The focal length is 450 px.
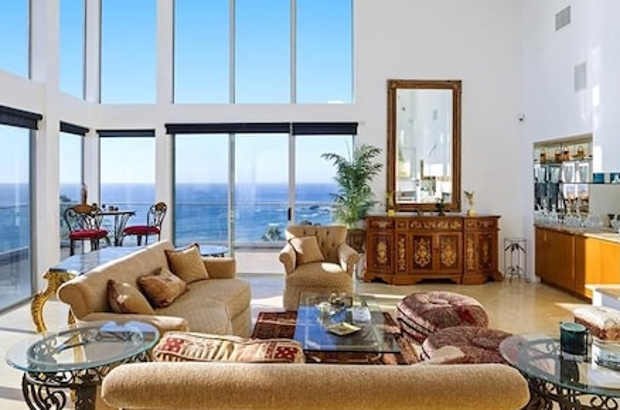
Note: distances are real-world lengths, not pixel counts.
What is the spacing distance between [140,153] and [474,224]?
5.63m

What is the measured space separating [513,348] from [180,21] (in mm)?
7247

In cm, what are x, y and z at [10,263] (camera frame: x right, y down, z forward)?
(-374, 73, 555)

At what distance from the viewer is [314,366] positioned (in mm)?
1596

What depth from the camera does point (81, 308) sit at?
2960 millimetres

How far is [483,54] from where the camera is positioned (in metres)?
7.30

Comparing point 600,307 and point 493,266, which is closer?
point 600,307

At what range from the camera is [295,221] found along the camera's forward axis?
765cm

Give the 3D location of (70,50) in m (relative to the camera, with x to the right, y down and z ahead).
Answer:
(-3.80, -2.46, 6.95)

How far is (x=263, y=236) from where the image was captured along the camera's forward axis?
25.9ft

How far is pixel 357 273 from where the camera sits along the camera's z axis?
23.5ft

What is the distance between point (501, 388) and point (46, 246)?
6.02 metres

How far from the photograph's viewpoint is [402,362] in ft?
12.2

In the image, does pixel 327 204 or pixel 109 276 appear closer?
pixel 109 276

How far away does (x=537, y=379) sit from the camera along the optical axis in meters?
2.21

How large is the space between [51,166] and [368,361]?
492 centimetres

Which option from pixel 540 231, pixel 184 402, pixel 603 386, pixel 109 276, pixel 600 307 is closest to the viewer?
pixel 184 402

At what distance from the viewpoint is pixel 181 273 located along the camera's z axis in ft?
14.6

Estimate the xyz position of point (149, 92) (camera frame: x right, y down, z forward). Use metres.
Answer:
(-2.76, -1.94, 7.59)

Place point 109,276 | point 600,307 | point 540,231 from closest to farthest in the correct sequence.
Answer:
point 109,276, point 600,307, point 540,231

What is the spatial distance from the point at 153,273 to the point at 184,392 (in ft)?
8.58

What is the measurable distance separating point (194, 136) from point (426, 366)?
6711mm

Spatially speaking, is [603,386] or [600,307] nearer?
[603,386]
